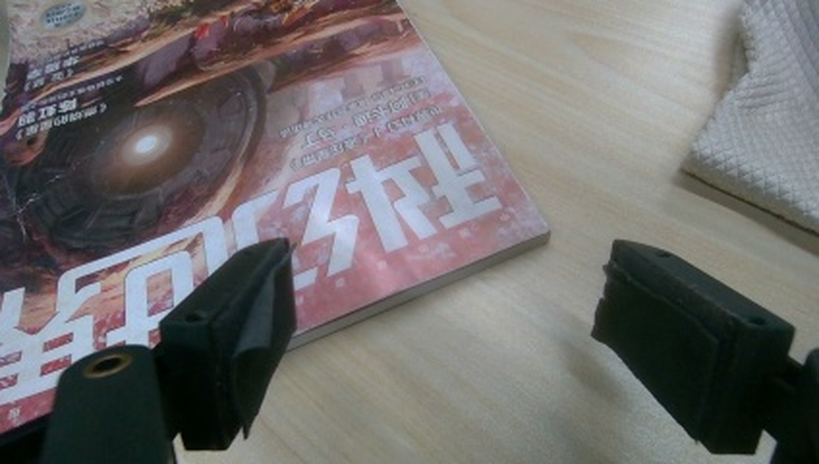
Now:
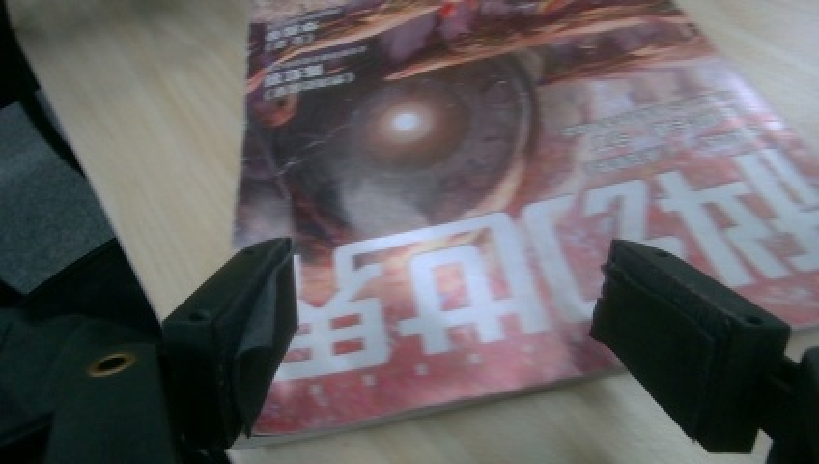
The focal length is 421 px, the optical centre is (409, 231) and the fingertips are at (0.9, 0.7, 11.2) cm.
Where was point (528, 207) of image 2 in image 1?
[238, 208]
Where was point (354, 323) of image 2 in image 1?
[65, 343]
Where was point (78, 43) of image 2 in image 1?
out of view
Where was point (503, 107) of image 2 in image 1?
[234, 117]
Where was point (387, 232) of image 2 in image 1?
[111, 252]
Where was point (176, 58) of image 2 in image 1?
out of view
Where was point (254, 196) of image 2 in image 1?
out of view
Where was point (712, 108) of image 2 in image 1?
[406, 94]
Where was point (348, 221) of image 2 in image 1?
[77, 247]
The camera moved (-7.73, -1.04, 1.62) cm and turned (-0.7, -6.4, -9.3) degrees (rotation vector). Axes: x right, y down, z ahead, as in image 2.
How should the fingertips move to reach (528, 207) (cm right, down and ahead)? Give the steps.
Match in image 1: (238, 208)
Lens distortion: small
Corrected for the turn = (238, 208) rotated by (0.7, 6.4, 9.3) degrees = (296, 181)
Parallax in x = 296 − 528 = -232 px
Pixels from centre = 296 − 409 = -113 px
Depth = (focal length × move right − pixels from centre × move ahead) ÷ parallax = (421 × (-7.73) − (-113) × 1.62) ÷ (-232) = (-3254.33 − (-183.06)) ÷ (-232) = -3071.27 ÷ (-232) = 13.2 cm
Right of the camera = (x − centre x) × depth ÷ focal length = (528 − 409) × 13.2 ÷ 421 = 3.7 cm
Down from the camera = (y − centre y) × depth ÷ focal length = (207 − 231) × 13.2 ÷ 421 = -0.8 cm
Offset = (right, down, depth) − fingertips = (3.7, -0.8, 13.2) − (0.9, 0.7, 11.2) = (2.8, -1.5, 2.0) cm
Would closing now pinch that exact spot? no
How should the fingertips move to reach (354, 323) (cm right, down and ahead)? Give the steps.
Match in image 1: (65, 343)
Lens distortion: small
Corrected for the turn = (65, 343) rotated by (0.7, 6.4, 9.3) degrees = (126, 280)
Parallax in x = 126 − 354 = -228 px
Pixels from centre = 126 − 409 = -283 px
Depth = (focal length × move right − pixels from centre × move ahead) ÷ parallax = (421 × (-7.73) − (-283) × 1.62) ÷ (-228) = (-3254.33 − (-458.46)) ÷ (-228) = -2795.87 ÷ (-228) = 12.3 cm
Right of the camera = (x − centre x) × depth ÷ focal length = (354 − 409) × 12.3 ÷ 421 = -1.6 cm
Down from the camera = (y − centre y) × depth ÷ focal length = (323 − 231) × 12.3 ÷ 421 = 2.7 cm
Offset = (right, down, depth) − fingertips = (-1.6, 2.7, 12.3) − (0.9, 0.7, 11.2) = (-2.5, 2.0, 1.1) cm
Would closing now pinch that exact spot? no
